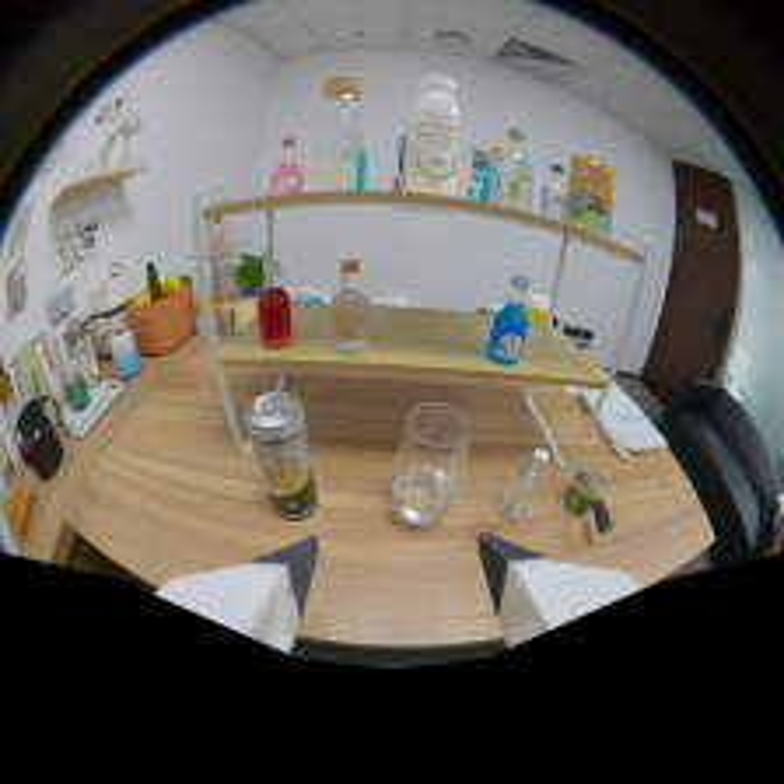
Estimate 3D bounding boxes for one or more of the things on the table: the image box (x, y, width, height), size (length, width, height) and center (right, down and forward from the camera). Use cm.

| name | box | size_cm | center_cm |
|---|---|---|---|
| beverage can | [245, 392, 73, 126] | [5.2, 4.6, 14.7] | [-10.7, 7.9, 29.3] |
| clear drinking glass | [392, 402, 80, 123] | [7.0, 6.4, 13.6] | [3.7, 8.6, 30.8] |

